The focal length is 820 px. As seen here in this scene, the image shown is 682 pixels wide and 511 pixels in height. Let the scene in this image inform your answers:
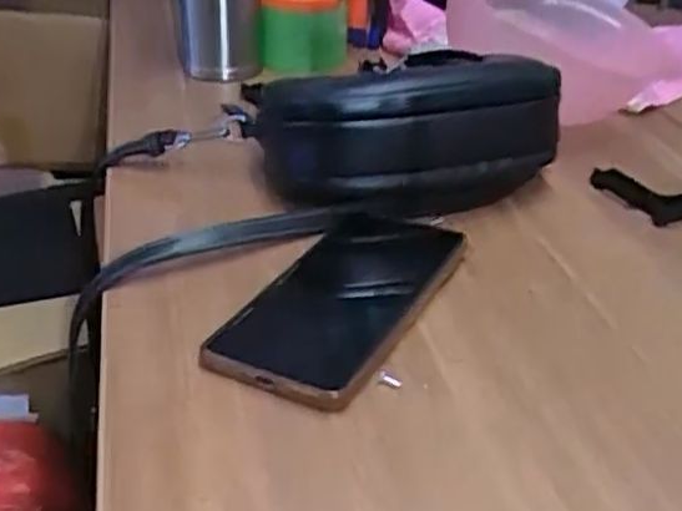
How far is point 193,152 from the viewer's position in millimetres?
563

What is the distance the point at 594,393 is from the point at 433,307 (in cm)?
9.5

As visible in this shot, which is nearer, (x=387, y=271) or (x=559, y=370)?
(x=559, y=370)

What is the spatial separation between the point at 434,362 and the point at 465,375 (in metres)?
0.016

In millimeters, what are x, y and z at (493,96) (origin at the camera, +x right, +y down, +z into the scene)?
(92, -96, 493)

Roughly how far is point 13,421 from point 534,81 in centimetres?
91.4

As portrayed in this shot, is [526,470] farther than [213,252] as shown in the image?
No

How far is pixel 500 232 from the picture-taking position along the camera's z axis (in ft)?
1.622

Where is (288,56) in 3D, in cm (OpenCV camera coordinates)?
(-5.0, -19.1, 79.1)

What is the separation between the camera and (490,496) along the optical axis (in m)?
0.319

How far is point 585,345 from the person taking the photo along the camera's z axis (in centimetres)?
39.9

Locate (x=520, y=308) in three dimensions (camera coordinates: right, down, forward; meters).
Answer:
(0.093, 0.028, 0.423)

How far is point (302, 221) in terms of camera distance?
0.497 m

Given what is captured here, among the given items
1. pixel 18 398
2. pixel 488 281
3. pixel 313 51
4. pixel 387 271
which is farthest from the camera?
pixel 18 398

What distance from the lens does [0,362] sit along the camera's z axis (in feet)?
3.666

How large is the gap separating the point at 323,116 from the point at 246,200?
93 millimetres

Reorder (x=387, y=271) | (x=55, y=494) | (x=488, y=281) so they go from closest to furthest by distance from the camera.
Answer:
(x=488, y=281) → (x=387, y=271) → (x=55, y=494)

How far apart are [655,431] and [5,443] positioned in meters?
0.964

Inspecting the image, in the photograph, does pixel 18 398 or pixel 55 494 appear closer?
pixel 55 494

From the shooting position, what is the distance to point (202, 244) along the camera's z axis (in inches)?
18.27

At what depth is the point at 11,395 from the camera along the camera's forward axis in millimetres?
1203

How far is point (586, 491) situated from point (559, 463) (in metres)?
0.017

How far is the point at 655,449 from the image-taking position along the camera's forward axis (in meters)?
0.344
